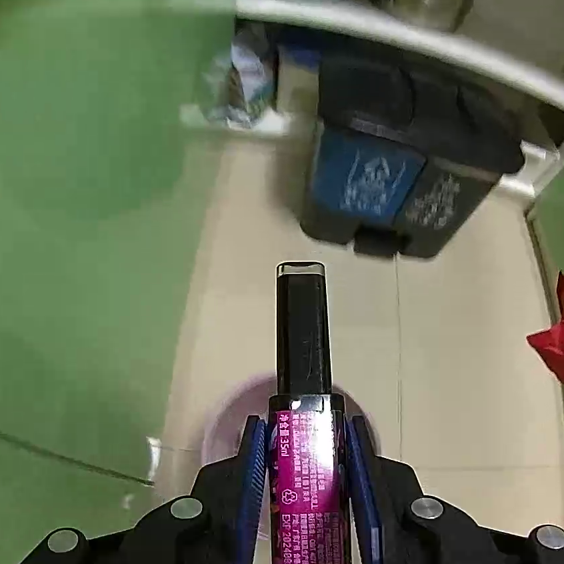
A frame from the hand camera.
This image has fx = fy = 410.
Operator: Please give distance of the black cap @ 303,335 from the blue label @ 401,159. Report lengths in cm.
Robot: approximately 65 centimeters
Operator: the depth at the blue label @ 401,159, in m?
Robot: approximately 0.67 meters
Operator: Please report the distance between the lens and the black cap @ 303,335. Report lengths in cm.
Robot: approximately 12 centimeters
